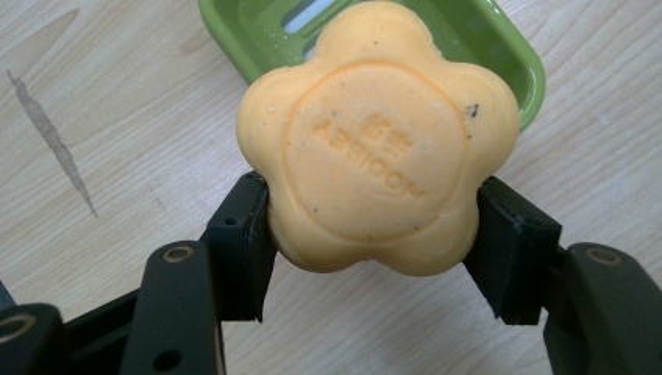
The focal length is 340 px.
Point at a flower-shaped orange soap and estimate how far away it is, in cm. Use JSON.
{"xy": [378, 128], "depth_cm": 6.9}
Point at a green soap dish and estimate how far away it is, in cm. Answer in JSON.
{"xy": [478, 38], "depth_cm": 13.3}
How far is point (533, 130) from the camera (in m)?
0.156
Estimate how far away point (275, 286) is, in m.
0.174
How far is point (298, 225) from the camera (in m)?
0.075
